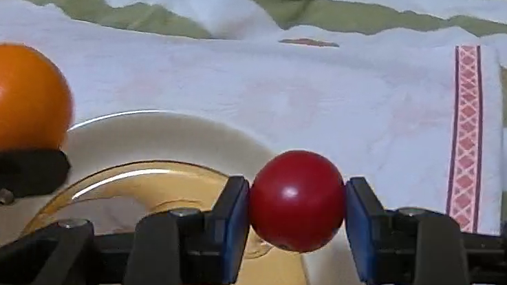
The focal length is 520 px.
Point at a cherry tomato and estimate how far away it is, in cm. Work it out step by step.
Location: (297, 195)
Opposite edges: (296, 151), (296, 251)
Span in pixels = 251 - 151 = 100 px
Real span ≈ 2.9 cm
Depth = focal length * real span / span in pixels = 520 * 2.9 / 100 = 15.1 cm
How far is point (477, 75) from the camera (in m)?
0.330
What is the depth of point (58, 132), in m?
0.182
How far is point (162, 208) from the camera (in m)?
0.264
